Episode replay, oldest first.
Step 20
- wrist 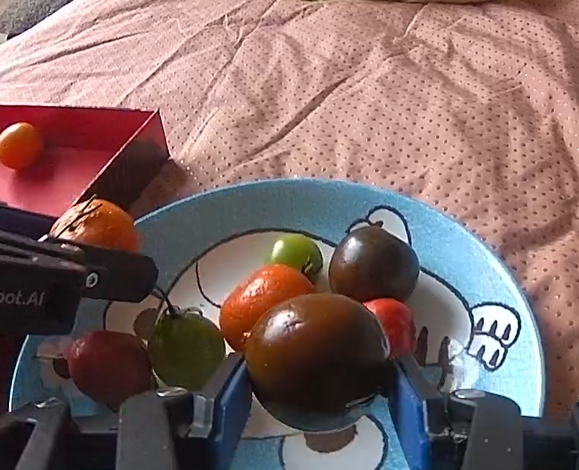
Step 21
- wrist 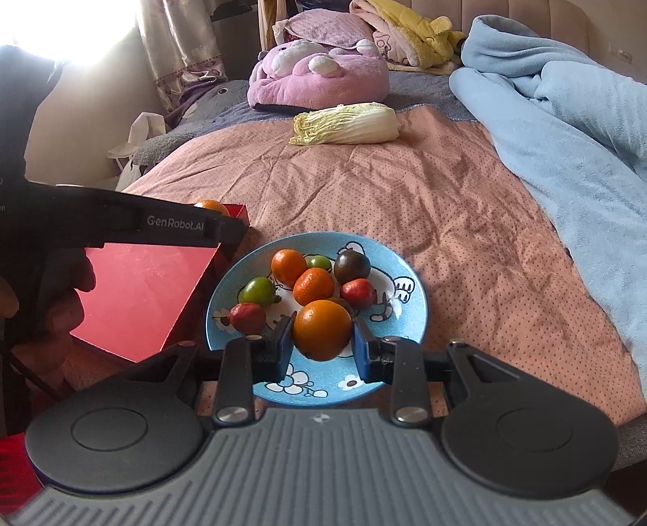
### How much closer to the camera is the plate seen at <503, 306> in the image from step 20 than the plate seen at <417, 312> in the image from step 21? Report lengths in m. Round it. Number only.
0.05

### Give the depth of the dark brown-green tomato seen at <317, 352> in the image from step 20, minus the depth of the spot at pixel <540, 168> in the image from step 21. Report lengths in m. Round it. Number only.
-0.21

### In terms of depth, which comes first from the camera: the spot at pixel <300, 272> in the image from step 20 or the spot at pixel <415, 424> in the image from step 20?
spot at pixel <415, 424> in the image from step 20

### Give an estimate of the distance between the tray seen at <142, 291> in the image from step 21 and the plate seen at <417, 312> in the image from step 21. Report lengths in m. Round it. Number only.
0.31

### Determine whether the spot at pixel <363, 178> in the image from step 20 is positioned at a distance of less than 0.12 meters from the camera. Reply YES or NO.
NO.

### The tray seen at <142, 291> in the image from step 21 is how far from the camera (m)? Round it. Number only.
0.32

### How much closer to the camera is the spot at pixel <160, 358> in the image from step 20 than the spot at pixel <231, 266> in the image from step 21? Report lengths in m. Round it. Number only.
0.13

